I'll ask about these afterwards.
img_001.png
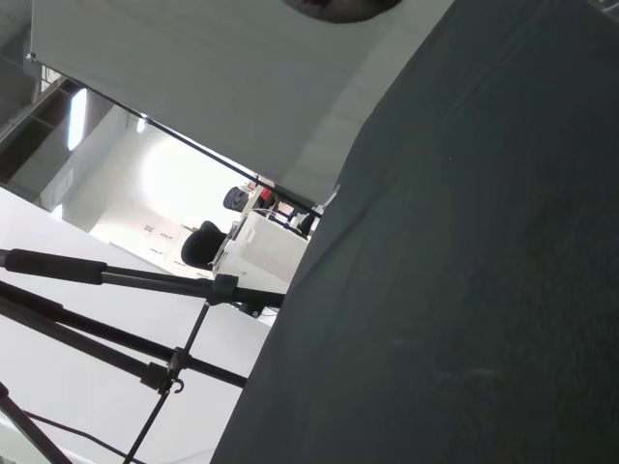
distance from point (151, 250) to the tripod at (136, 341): 551.6 centimetres
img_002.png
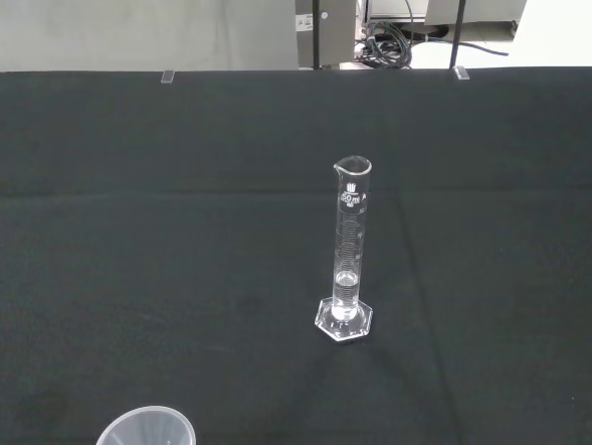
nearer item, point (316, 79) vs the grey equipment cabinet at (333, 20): Point (316, 79)
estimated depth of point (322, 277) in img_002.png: 68.8 centimetres
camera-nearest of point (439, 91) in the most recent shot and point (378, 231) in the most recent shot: Point (378, 231) in the most recent shot
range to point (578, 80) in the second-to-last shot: 27.9 centimetres
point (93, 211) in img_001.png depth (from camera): 631.5 centimetres
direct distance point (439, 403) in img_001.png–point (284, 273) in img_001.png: 237.8 centimetres
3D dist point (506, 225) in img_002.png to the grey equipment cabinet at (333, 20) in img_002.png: 164.6 centimetres
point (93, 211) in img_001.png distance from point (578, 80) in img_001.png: 651.5 centimetres
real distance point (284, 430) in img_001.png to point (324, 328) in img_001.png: 8.5 centimetres
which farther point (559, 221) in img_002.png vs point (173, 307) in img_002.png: Point (559, 221) in img_002.png
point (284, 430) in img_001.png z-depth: 42.5 centimetres
